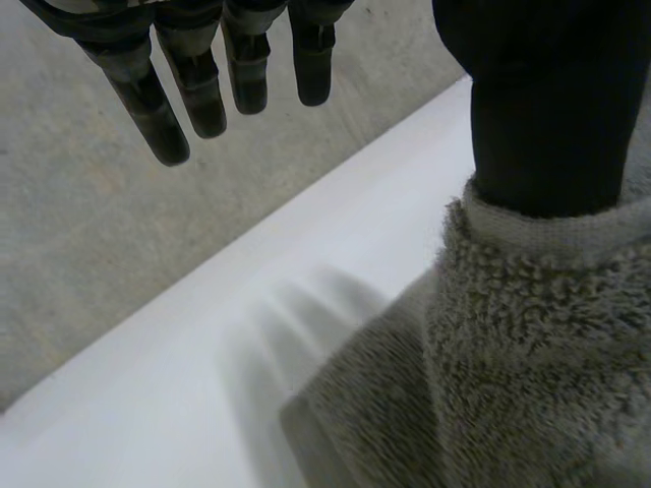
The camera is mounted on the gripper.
### Give me the depth of the spot at pixel (99, 137).
Roughly 44.7 cm.

### Need to know if the spot at pixel (50, 111) is further from the camera than the spot at pixel (396, 79). Yes or no?
No

### whats closer to the camera the spot at pixel (66, 360) or the spot at pixel (172, 333)
The spot at pixel (172, 333) is nearer.

